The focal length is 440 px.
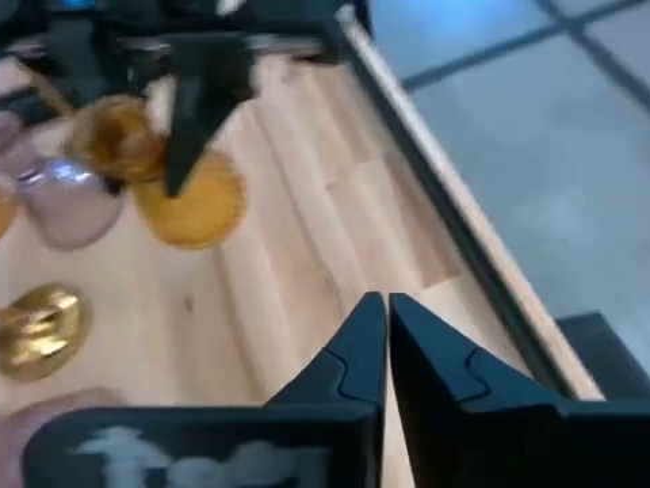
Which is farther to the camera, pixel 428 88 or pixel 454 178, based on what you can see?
pixel 428 88

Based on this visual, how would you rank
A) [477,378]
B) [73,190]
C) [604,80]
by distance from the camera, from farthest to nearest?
1. [604,80]
2. [73,190]
3. [477,378]

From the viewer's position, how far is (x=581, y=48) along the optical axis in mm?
1717

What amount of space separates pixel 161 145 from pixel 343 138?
1.155ft

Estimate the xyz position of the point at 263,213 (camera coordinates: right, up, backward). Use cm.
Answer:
(-7.0, 3.5, -51.3)

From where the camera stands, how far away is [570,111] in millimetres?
1569

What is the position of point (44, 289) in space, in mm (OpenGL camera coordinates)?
(-202, -33, -328)

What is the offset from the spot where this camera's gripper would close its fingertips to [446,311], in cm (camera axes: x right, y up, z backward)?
(9.9, -4.6, -30.8)

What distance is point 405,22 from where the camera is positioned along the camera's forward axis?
6.573 ft

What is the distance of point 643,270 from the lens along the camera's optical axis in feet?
4.071

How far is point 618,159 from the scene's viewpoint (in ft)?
4.710

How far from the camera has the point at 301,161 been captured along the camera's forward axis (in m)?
0.541

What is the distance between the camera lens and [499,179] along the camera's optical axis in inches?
58.46

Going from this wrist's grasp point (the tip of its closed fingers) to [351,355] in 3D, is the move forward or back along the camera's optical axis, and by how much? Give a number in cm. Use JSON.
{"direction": "back", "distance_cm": 3.6}

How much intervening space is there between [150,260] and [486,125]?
1.438 meters

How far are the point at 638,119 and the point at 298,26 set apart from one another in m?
1.731

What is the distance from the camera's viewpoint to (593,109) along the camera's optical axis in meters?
1.556

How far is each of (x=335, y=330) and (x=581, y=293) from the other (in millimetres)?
1105

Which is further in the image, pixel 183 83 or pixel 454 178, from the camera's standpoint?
pixel 454 178

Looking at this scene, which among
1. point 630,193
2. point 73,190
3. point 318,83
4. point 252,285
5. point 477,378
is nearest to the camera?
point 477,378

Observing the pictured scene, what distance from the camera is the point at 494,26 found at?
1875 mm

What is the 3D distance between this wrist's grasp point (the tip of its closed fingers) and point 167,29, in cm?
19.2

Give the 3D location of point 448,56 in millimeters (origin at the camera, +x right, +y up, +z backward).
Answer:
(529, 799, -1837)

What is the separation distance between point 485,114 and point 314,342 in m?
1.481

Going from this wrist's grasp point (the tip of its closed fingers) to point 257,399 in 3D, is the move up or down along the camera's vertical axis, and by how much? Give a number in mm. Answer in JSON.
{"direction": "down", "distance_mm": 125}

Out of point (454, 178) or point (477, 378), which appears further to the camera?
point (454, 178)

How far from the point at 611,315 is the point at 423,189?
103.5 cm
